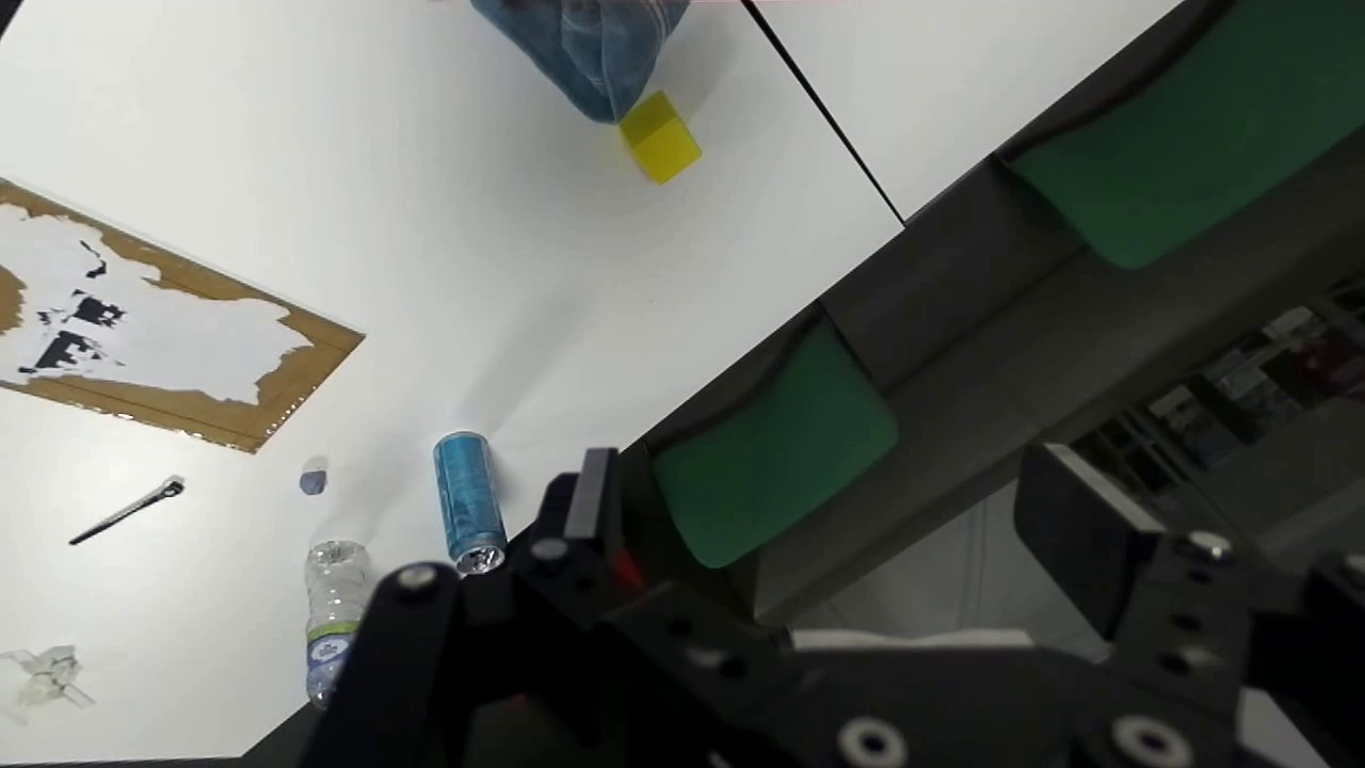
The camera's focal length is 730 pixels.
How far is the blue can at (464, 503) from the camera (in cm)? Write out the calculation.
Actual span ≈ 6.1 cm
Opposite edges: (442, 507), (495, 498)
Span in the image = √((495 - 442)² + (507 - 498)²) = 54 px
Distance from the camera = focal length × actual span / span in the image = 730 × 6.1 / 54 = 82.5 cm
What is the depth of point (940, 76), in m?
0.740
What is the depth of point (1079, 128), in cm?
118.7
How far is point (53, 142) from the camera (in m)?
0.527
